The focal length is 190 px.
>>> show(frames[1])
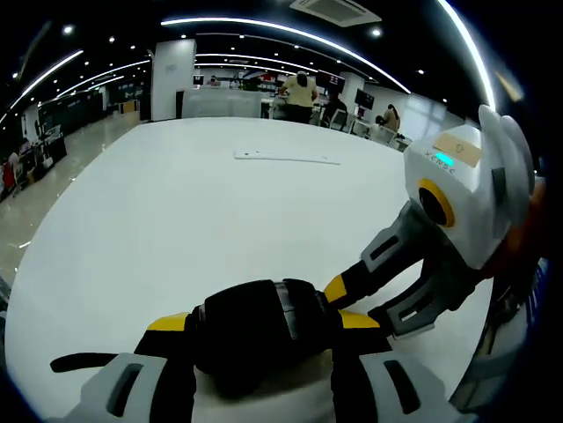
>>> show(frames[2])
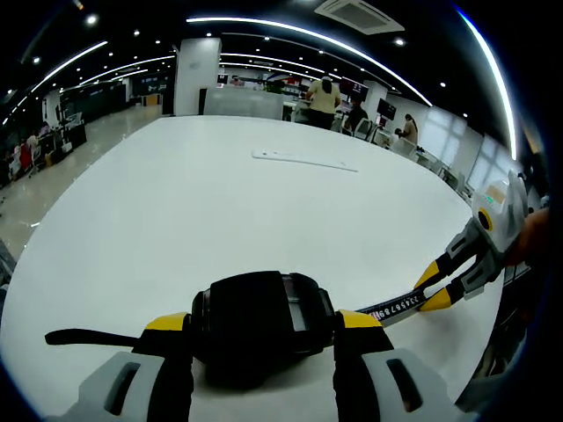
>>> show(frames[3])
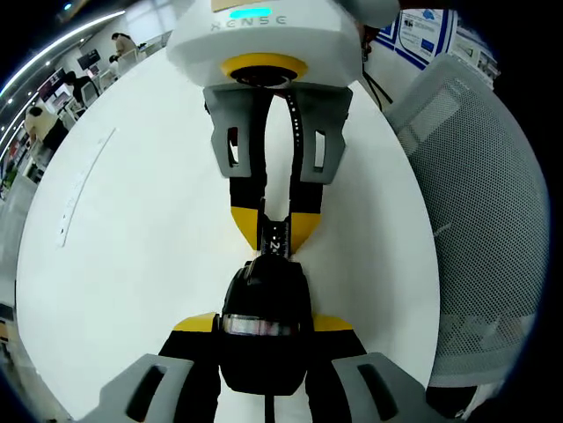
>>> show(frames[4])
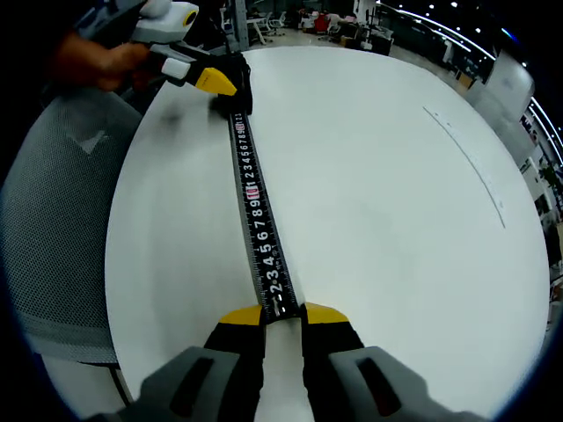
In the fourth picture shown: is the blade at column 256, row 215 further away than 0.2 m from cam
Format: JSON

{"estimate": false}

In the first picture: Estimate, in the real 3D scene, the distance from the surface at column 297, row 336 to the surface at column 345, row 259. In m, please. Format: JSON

{"estimate_m": 0.173}

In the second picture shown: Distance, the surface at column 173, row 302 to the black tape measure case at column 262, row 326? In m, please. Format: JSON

{"estimate_m": 0.113}

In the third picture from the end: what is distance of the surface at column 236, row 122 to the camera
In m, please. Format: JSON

{"estimate_m": 0.691}

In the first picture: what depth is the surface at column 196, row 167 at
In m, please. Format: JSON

{"estimate_m": 0.350}

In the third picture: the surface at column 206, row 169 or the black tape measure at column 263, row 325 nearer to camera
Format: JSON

{"estimate": "black tape measure at column 263, row 325"}

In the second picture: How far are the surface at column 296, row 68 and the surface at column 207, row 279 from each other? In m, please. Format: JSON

{"estimate_m": 7.205}

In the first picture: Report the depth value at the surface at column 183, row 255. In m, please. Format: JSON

{"estimate_m": 0.189}

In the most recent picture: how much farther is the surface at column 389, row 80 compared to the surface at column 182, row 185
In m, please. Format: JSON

{"estimate_m": 0.136}

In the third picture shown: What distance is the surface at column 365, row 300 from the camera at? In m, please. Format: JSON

{"estimate_m": 0.148}

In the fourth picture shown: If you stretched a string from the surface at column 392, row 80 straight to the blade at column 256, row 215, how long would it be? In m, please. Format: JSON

{"estimate_m": 0.482}

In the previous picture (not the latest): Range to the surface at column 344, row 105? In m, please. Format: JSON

{"estimate_m": 0.087}

